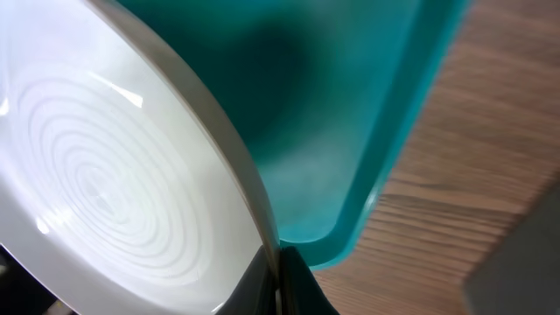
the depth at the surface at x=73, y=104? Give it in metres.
About 0.114 metres from the camera.
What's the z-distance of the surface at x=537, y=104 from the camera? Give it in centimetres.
The depth is 14.1 centimetres.
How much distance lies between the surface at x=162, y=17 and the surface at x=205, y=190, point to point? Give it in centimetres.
Around 12.2 centimetres, point to point.
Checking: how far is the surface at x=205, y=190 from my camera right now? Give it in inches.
It's 4.3 inches away.
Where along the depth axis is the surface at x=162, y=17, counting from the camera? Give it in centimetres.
The depth is 17.0 centimetres.
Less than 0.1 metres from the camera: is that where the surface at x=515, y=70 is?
no
